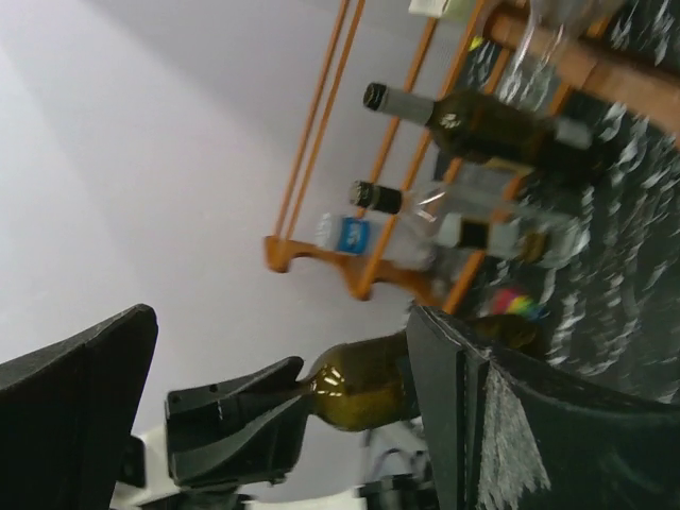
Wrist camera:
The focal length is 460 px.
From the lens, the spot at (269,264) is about seventy-five centimetres away.
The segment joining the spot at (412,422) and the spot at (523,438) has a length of eighty centimetres.
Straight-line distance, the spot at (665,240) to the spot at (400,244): forty centimetres.
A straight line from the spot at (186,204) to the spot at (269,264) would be twenty centimetres long.
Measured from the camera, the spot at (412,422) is eighty-two centimetres away.
